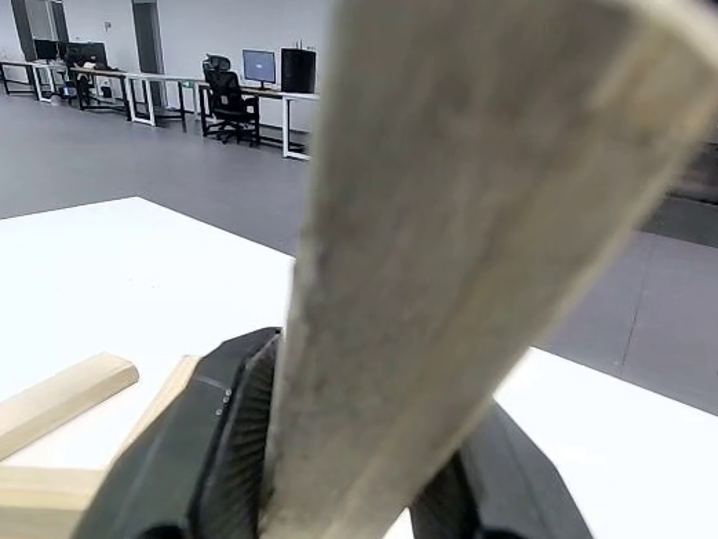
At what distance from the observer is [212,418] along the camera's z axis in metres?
0.06

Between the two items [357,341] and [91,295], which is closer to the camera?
[357,341]

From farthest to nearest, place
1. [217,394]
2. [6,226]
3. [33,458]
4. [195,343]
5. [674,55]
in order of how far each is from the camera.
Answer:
1. [6,226]
2. [195,343]
3. [33,458]
4. [217,394]
5. [674,55]

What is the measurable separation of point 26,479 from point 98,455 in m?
0.15

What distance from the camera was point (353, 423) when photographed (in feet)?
0.18

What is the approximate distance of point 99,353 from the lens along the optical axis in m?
0.32

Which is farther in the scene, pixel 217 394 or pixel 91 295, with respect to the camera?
pixel 91 295

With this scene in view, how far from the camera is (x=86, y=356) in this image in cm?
33.7

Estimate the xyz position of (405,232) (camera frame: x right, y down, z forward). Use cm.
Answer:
(0.5, -0.4, 4.8)

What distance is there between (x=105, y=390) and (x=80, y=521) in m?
0.29

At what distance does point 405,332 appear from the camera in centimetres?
5.2

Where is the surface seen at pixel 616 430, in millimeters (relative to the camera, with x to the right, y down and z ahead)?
(196, 123, 318)

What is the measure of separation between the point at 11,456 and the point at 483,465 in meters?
0.31

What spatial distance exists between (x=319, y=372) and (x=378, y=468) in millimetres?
19

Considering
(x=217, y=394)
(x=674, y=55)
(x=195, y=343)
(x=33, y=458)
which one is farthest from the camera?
(x=195, y=343)

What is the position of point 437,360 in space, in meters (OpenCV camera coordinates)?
(0.010, 0.012, 0.052)

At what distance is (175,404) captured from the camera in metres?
0.06

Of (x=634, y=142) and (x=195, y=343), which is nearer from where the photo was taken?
(x=634, y=142)

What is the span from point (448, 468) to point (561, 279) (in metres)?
0.03

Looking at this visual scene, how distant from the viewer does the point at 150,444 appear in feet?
0.19

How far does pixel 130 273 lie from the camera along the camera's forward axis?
1.571ft

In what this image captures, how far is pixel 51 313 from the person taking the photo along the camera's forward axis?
392 mm

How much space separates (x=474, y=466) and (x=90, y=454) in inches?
11.19
